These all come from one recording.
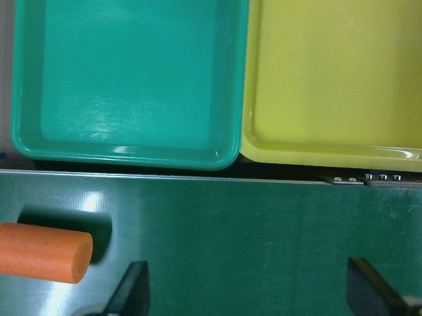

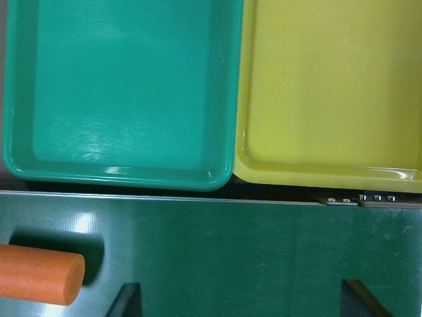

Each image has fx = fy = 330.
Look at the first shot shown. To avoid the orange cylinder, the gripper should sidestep right.
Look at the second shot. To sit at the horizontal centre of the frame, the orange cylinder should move right.
